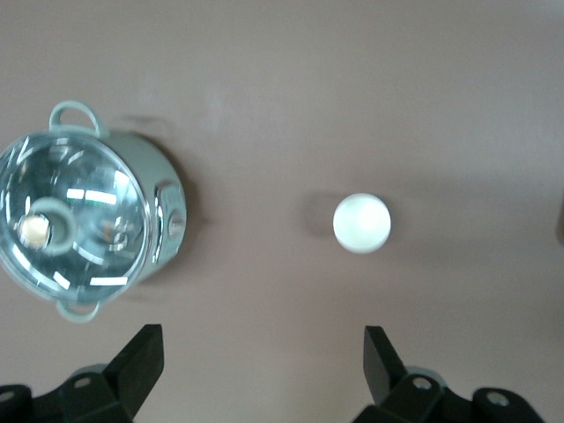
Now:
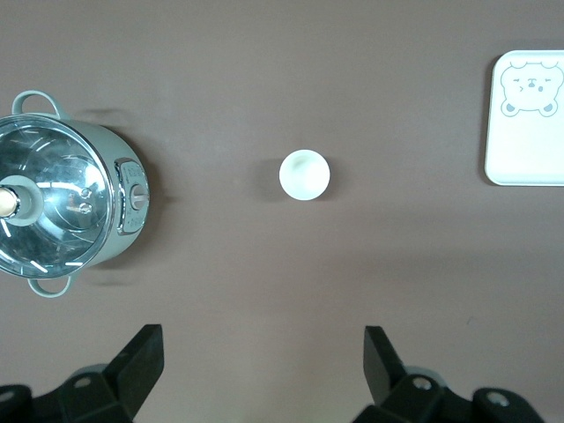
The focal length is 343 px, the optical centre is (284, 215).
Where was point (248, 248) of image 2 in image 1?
[286, 281]
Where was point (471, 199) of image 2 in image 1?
[544, 259]
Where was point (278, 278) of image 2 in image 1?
[314, 315]
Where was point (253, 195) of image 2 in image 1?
[298, 226]
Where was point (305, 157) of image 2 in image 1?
[365, 202]
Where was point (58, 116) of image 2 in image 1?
[97, 133]
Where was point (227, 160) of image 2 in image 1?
[274, 186]
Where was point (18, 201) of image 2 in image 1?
[50, 230]
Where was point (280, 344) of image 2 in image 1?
[309, 381]
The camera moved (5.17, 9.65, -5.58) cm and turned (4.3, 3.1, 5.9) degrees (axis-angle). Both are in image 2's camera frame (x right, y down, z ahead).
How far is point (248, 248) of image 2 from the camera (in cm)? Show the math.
Same point in image 1: (286, 281)
Lens distortion: small
Without the rotation = (286, 281) rotated by (-4.3, -3.1, -5.9) degrees = (276, 309)
Parallax in y = 309 - 248 = 61 px
Pixels from centre = 309 - 215 = 94 px
Depth = (focal length × move down - pixels from centre × move ahead) / parallax = (343 × 9.65 - 94 × (-5.58)) / 61 = (3309.95 - (-524.52)) / 61 = 3834.47 / 61 = 62.9 cm
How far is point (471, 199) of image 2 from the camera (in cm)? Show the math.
Same point in image 1: (544, 259)
Lens distortion: small
Without the rotation = (544, 259) rotated by (-4.3, -3.1, -5.9) degrees = (522, 258)
Parallax in y = 258 - 199 = 59 px
Pixels from centre = 258 - 215 = 43 px
Depth = (focal length × move down - pixels from centre × move ahead) / parallax = (343 × 9.65 - 43 × (-5.58)) / 59 = (3309.95 - (-239.94)) / 59 = 3549.89 / 59 = 60.2 cm
